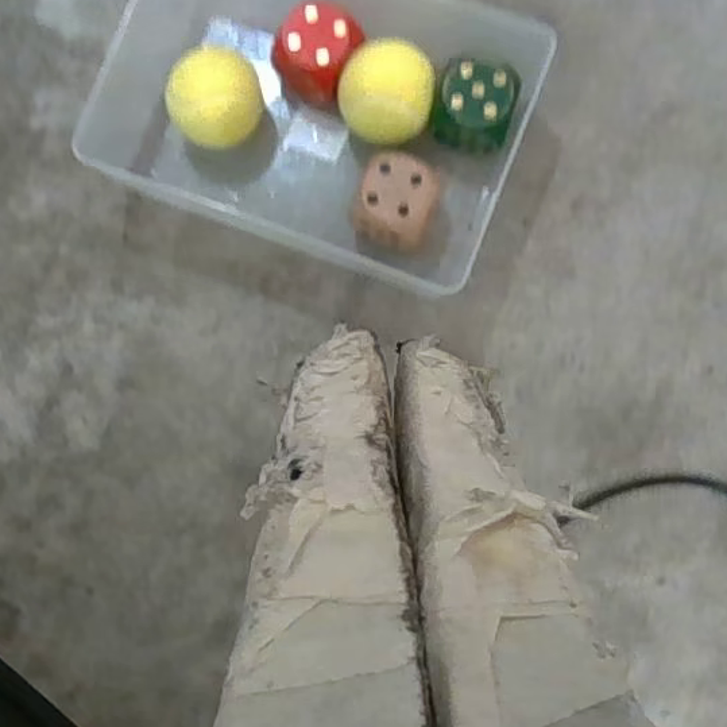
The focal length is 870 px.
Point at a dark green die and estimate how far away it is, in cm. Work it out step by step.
Pixel: (475, 105)
Edges: (465, 151), (484, 60)
Apparent size = sqrt((484 - 465)**2 + (151 - 60)**2) = 93 px
Physical size ~ 5.7 cm
Depth = focal length * physical size / apparent size = 870 * 5.7 / 93 = 53.3 cm
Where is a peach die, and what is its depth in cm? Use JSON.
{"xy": [398, 201], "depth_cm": 55.0}
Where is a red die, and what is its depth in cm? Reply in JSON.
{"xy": [318, 50], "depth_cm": 56.1}
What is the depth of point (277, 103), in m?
0.610
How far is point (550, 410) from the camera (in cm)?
58.5
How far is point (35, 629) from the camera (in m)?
0.609
